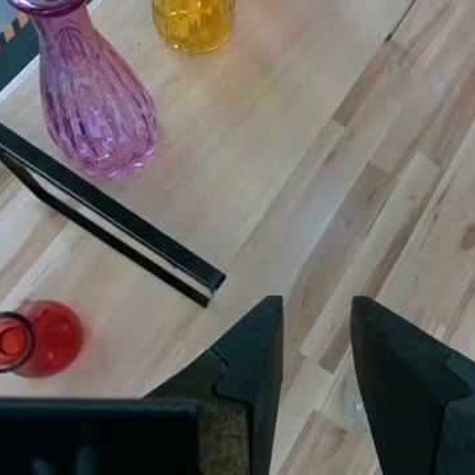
If someone named the wrong side of the ribbed pink vase seen at [94, 96] for the yellow vase seen at [194, 21] from the camera's view, which side would the error say: right or left? Answer: left
If a tool sweeps the red vase seen at [27, 338] leftward in the camera image, does the red vase seen at [27, 338] get closer to the yellow vase seen at [194, 21]? Answer: no
Does moving the ribbed pink vase seen at [94, 96] to the image centre require increasing its x-coordinate? Answer: yes
After turning the picture upside down, would the red vase seen at [27, 338] end up nearer the top edge than the yellow vase seen at [194, 21]? Answer: yes
